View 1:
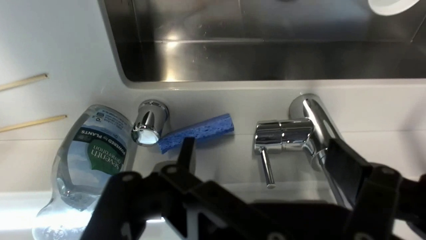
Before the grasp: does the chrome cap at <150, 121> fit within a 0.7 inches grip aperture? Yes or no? no
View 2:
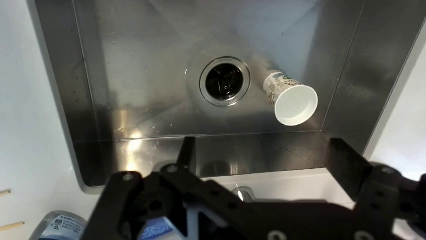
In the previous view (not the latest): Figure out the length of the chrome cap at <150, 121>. About 2.9 inches.
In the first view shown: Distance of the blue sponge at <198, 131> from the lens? The blue sponge at <198, 131> sits about 13.5 inches away.
